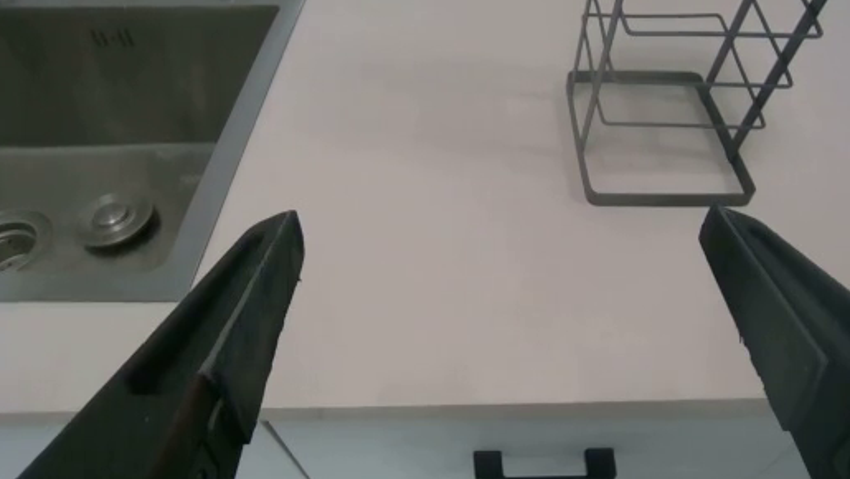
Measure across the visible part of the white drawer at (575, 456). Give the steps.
Real size ≈ 38.1 cm
Opposite edges: (298, 458), (780, 455)
Size in the image = √((780 - 298)² + (458 - 455)²) = 482 px
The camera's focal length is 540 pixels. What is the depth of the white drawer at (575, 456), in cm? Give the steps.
Distance = focal length × real size / size in the image = 540 × 38.1 / 482 = 42.7 cm
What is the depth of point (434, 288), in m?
0.346
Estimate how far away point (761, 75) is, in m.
0.513
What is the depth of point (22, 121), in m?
0.673
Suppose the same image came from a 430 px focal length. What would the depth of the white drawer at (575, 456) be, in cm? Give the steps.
Distance = focal length × real size / size in the image = 430 × 38.1 / 482 = 34.0 cm
